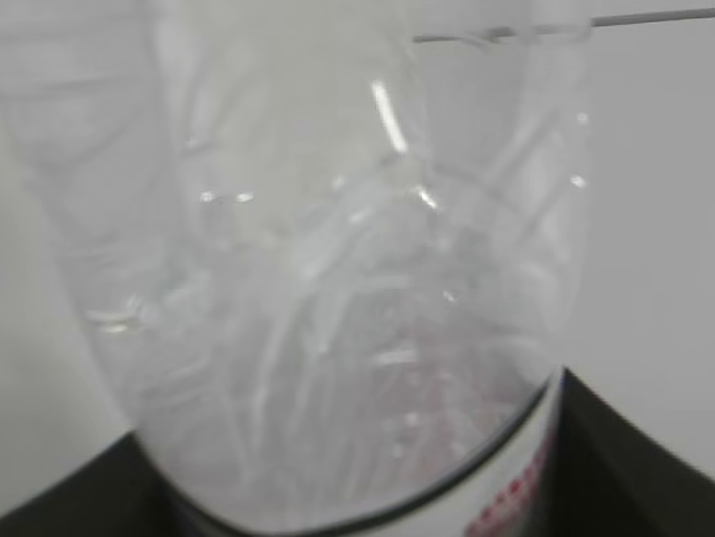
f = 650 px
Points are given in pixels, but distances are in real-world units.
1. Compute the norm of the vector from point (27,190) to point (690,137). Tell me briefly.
Straight line: 326 mm.
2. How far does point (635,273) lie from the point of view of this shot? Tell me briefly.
366 mm or so.
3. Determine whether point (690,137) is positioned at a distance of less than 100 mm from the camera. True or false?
False
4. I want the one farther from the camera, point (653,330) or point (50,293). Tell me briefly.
Point (653,330) is farther.
